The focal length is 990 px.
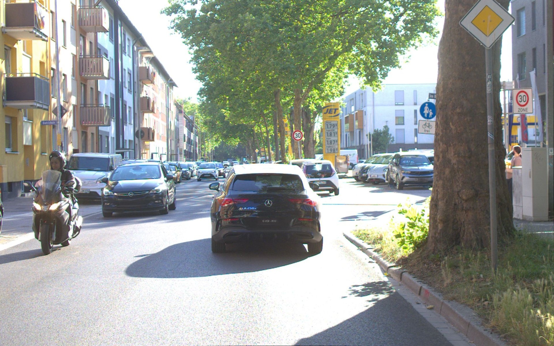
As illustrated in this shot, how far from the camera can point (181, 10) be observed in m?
53.0

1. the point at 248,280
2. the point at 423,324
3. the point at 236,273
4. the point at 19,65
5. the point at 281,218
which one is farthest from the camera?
the point at 19,65

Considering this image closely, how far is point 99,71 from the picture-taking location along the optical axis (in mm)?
56686

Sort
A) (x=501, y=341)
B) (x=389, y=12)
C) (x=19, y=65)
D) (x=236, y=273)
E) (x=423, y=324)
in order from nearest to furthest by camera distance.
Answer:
(x=501, y=341) < (x=423, y=324) < (x=236, y=273) < (x=19, y=65) < (x=389, y=12)

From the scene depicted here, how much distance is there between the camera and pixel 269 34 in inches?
1879

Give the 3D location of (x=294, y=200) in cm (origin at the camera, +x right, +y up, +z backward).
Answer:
(29, -46, -1469)

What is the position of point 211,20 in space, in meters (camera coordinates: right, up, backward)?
(-3.37, 7.84, -52.46)

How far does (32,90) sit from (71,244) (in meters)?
20.7

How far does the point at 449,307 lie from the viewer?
32.3ft

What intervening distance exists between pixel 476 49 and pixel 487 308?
13.1 feet

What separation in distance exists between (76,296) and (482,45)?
570cm

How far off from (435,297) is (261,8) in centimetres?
4023

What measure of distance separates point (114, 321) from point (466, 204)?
4779mm

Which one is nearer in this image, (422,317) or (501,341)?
(501,341)

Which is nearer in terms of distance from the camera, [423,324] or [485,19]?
[423,324]

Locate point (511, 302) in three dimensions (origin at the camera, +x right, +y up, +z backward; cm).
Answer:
(189, -105, -788)

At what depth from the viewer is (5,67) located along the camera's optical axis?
36850mm

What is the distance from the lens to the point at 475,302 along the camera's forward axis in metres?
9.55

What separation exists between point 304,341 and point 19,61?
34.1 meters

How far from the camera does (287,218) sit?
14.6 meters

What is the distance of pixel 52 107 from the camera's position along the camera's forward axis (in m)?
40.1

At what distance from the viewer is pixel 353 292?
1141 centimetres
